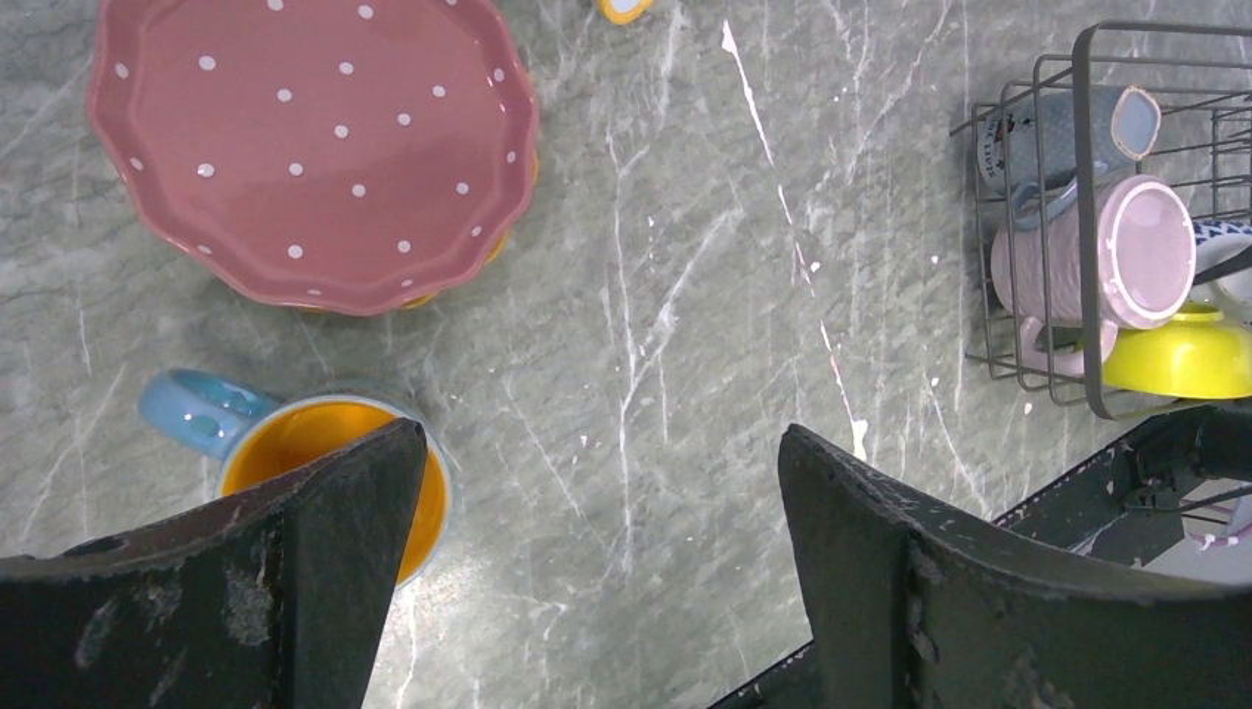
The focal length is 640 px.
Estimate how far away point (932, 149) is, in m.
0.488
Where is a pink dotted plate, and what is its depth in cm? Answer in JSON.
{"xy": [315, 124], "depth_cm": 31.3}
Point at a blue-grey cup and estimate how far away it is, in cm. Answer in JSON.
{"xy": [1124, 104], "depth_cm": 39.4}
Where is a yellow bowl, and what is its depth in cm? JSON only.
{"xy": [1184, 361], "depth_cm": 42.7}
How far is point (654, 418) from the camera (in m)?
0.415
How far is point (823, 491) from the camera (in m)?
0.115
